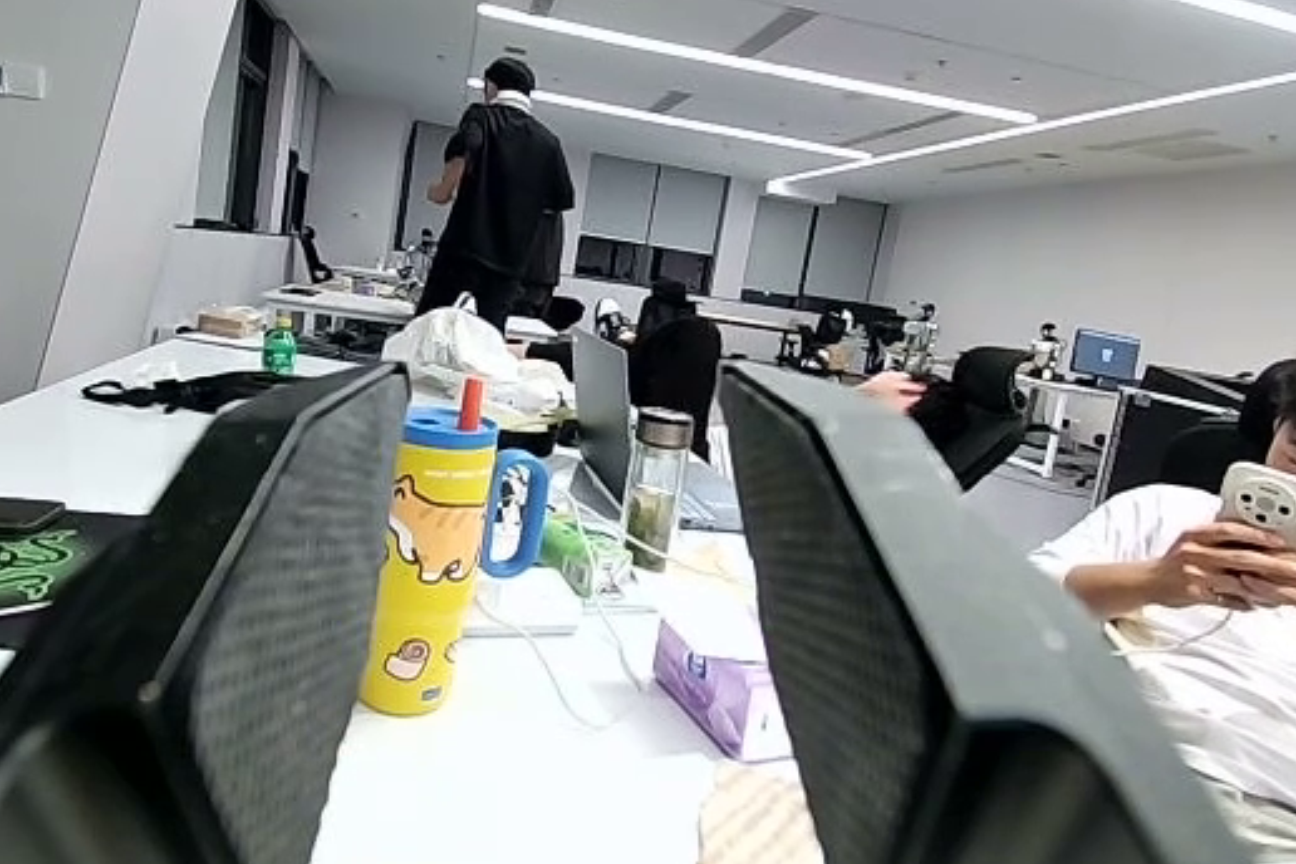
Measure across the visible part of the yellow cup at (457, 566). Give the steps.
Real size ≈ 20.9 cm
Endpoints: (435, 708), (480, 425)
Size in the image = √((480 − 435)² + (708 − 425)²) = 287 px
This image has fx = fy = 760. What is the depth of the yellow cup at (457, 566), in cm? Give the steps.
Depth = focal length × real size ÷ size in the image = 760 × 20.9 ÷ 287 = 55.3 cm
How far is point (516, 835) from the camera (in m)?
0.444
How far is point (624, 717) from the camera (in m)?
0.581
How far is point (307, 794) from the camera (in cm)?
7.1
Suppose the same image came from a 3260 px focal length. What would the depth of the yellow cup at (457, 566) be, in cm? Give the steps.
Depth = focal length × real size ÷ size in the image = 3260 × 20.9 ÷ 287 = 237.4 cm
